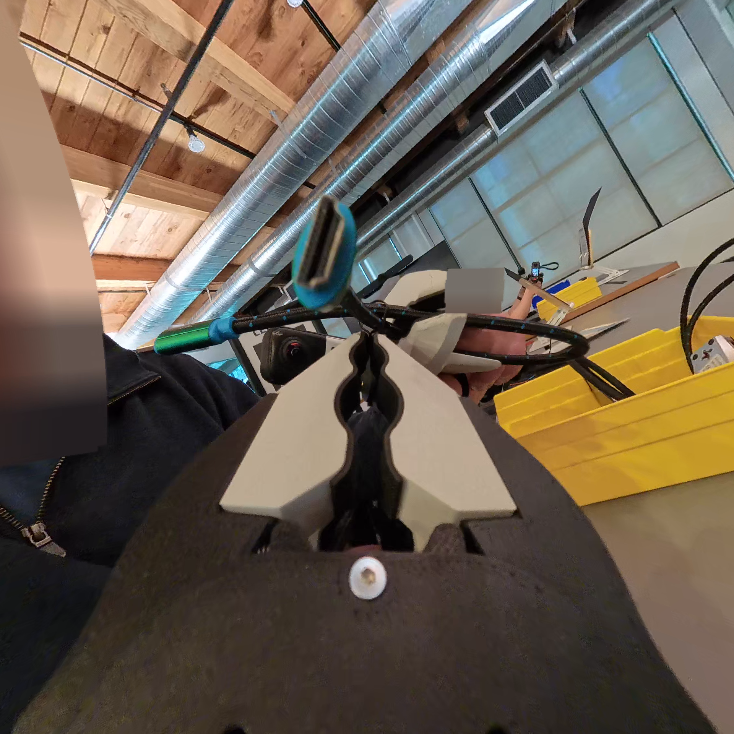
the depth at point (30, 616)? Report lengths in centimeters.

~19 centimeters

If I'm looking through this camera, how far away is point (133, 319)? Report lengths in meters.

~3.90 meters

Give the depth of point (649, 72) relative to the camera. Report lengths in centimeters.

~360 centimeters

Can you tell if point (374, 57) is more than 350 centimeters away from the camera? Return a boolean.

false

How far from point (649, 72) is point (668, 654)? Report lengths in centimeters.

~586 centimeters

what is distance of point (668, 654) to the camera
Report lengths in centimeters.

~19 centimeters

